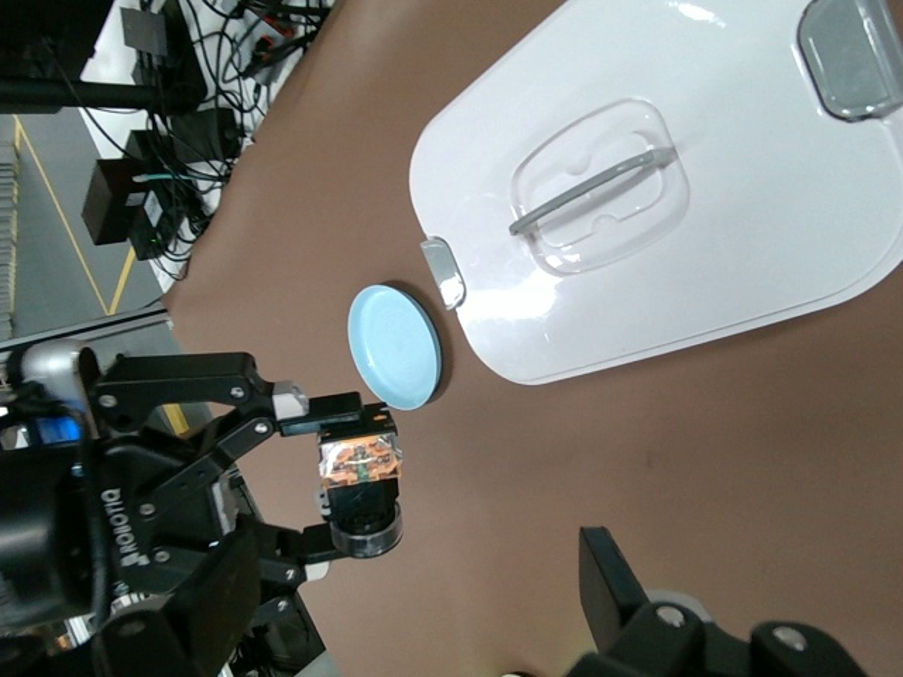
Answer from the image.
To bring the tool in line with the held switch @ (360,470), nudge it left.
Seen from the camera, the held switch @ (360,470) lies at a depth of 24.6 cm.
